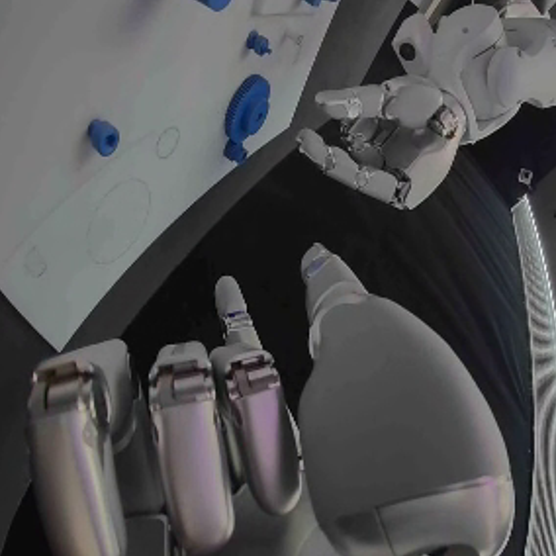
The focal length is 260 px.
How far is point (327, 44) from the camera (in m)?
0.302
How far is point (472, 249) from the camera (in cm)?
148.5
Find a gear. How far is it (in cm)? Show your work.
Location: (247, 108)
Edge pixels: (225, 156), (264, 79)
Span in pixels = sqrt((264 - 225)^2 + (156 - 79)^2) = 86 px
True span ≈ 7.6 cm
Distance = focal length * true span / span in pixels = 260 * 7.6 / 86 = 23.0 cm
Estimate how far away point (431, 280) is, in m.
1.114
